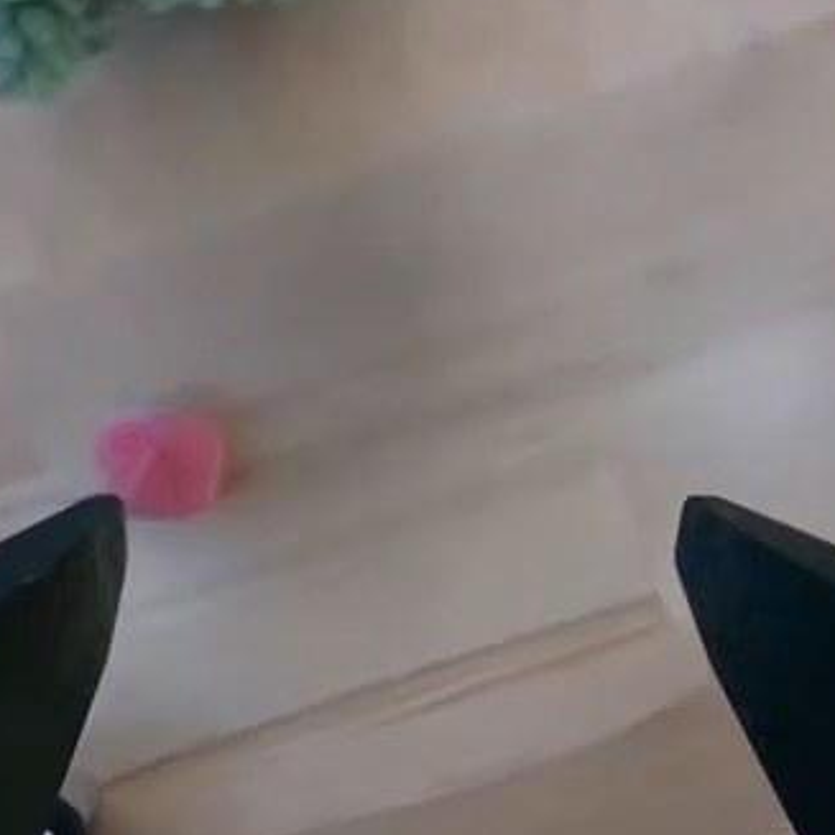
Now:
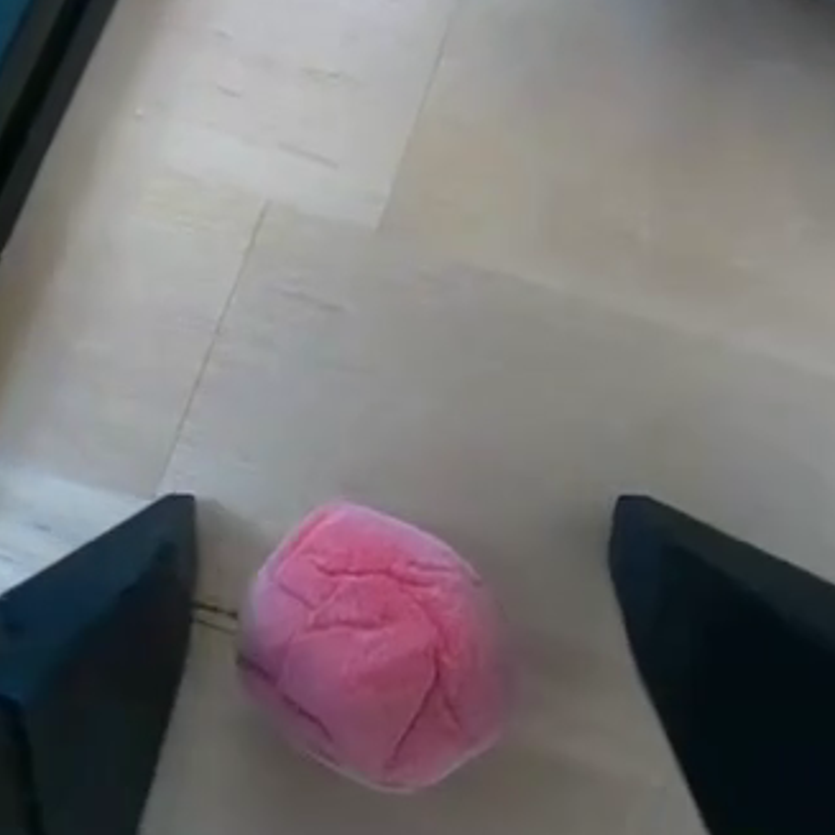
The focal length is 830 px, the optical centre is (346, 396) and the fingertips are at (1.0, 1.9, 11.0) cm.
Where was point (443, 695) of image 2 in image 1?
[177, 465]
